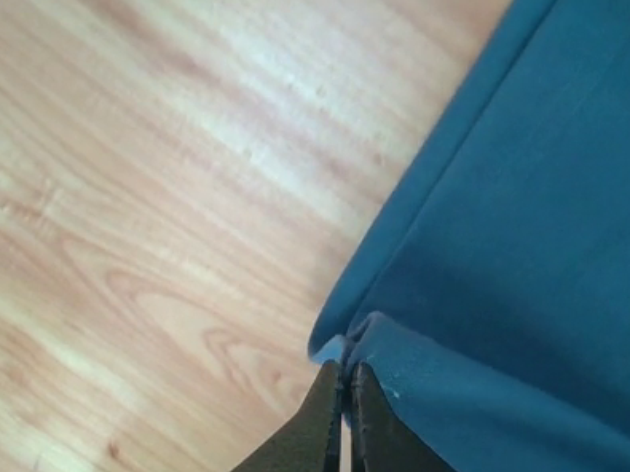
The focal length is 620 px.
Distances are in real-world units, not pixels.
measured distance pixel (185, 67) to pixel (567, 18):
11.4 centimetres
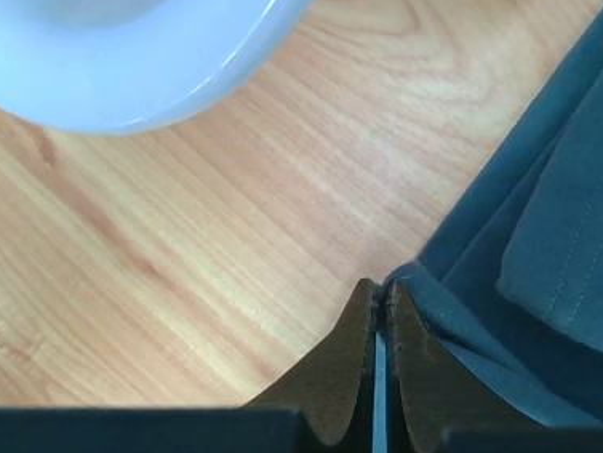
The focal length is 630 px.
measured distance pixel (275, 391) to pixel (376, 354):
2.2 centimetres
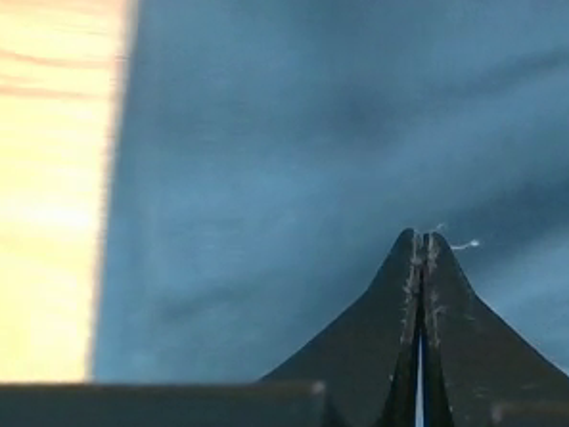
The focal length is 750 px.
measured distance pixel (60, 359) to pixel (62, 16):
9.1 centimetres
